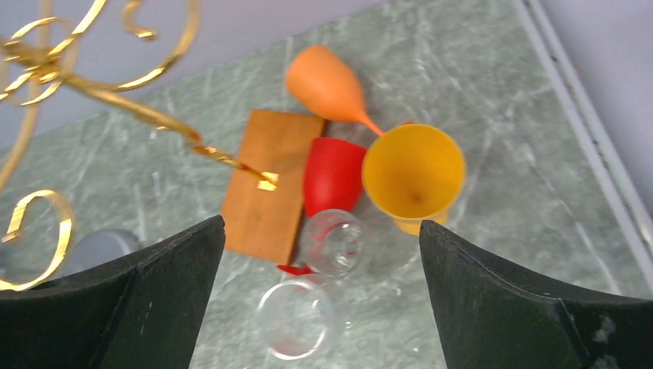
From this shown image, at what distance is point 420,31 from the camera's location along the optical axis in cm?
49.4

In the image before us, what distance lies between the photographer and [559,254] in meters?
0.381

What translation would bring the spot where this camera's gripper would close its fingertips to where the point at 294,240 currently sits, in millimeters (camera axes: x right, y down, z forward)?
(-45, 58, 299)

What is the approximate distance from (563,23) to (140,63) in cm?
63.9

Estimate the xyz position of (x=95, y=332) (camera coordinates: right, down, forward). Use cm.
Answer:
(-5.0, 3.2, 7.0)

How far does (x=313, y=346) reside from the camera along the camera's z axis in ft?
0.847

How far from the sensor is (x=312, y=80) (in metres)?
0.434

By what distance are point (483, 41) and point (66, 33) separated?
1.943ft

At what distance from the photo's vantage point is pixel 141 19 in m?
0.473

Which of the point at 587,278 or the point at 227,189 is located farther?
the point at 227,189

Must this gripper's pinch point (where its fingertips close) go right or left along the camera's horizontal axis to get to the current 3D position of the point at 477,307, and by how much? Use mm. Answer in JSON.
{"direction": "right", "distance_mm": 44}

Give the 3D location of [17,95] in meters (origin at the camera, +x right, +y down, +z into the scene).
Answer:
(-0.533, -0.148, 0.559)

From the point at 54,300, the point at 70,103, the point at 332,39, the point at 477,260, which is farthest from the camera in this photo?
the point at 70,103

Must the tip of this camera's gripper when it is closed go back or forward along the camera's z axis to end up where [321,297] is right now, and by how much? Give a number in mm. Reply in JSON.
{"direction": "forward", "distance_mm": 126}

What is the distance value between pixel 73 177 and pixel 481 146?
0.685m

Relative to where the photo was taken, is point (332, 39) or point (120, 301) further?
point (332, 39)

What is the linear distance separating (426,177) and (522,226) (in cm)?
15.0

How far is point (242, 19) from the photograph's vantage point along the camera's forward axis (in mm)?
505

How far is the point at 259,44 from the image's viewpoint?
557mm

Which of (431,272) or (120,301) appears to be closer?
(120,301)

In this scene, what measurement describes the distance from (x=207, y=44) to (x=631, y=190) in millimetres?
614

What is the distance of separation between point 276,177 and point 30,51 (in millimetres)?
308

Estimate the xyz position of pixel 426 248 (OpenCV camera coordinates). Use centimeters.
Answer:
(3.9, 2.7, 13.6)

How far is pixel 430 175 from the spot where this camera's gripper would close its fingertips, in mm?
221

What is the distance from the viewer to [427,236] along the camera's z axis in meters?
0.135

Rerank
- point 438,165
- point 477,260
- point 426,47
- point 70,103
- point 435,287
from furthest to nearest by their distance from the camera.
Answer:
point 70,103
point 426,47
point 438,165
point 435,287
point 477,260

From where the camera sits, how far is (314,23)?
1.767 feet
